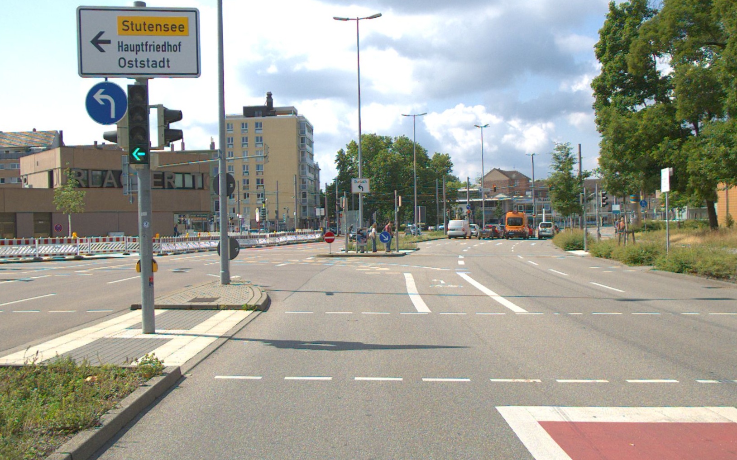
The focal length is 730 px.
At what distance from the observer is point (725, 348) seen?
9.50 m

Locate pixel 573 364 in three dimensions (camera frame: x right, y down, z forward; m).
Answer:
(2.36, 1.47, 8.47)

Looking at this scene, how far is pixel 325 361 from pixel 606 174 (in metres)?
25.5

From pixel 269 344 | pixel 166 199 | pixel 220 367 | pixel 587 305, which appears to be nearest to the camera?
pixel 220 367

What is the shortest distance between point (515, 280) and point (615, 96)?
33.2m

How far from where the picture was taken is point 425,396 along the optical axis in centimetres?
685

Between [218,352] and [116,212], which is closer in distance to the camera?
[218,352]

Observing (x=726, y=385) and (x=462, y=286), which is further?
(x=462, y=286)

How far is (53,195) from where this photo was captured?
54123 mm

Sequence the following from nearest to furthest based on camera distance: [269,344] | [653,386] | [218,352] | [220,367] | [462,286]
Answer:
[653,386] → [220,367] → [218,352] → [269,344] → [462,286]

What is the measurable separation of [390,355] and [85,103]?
209 inches

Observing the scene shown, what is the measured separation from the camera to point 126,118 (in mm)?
10401

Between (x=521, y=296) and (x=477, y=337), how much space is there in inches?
253

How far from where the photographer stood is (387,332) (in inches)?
430

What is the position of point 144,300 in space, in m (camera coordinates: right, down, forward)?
(-4.79, 1.44, 15.50)

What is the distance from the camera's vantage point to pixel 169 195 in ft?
199

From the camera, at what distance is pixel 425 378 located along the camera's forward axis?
7608 mm

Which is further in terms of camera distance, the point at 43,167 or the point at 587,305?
the point at 43,167

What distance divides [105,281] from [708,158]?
1723 cm

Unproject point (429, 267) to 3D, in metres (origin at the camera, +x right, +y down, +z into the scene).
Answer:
(2.28, 1.37, 27.56)

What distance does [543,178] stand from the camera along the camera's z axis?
4998cm

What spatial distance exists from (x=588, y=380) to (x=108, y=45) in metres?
7.66

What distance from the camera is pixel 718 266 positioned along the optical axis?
20.5 m
